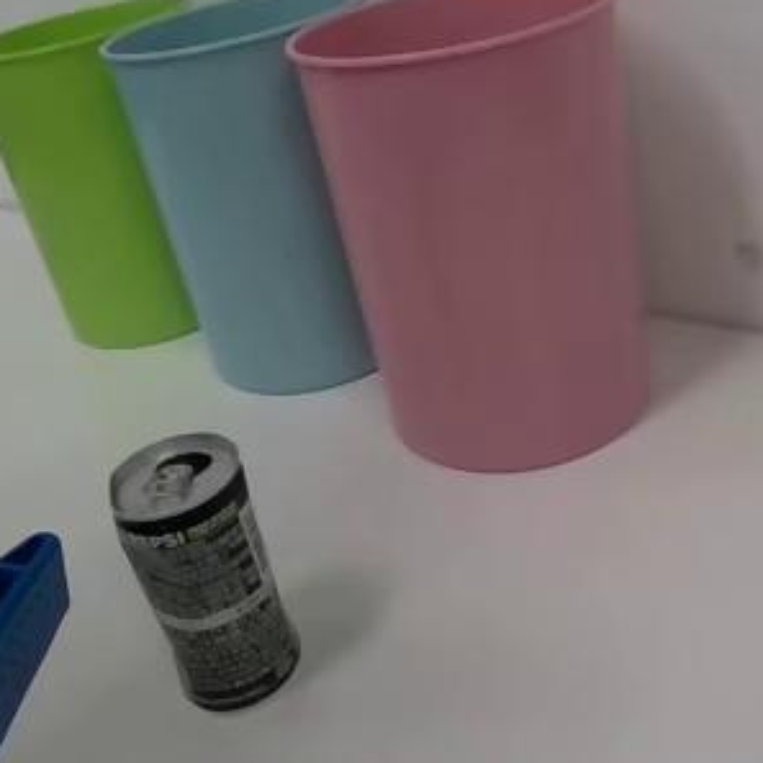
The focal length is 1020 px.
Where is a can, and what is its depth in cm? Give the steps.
Position in the image: (209, 571)
Endpoints: (161, 443), (247, 707)
Span in the image = √((247 − 161)² + (707 − 443)²) = 278 px
Actual span ≈ 11.2 cm
Depth = focal length × actual span / span in the image = 1020 × 11.2 / 278 = 41.1 cm
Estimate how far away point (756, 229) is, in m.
0.575
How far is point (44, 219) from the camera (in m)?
0.704
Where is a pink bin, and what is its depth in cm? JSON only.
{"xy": [497, 222], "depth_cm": 46.2}
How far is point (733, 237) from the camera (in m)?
0.587
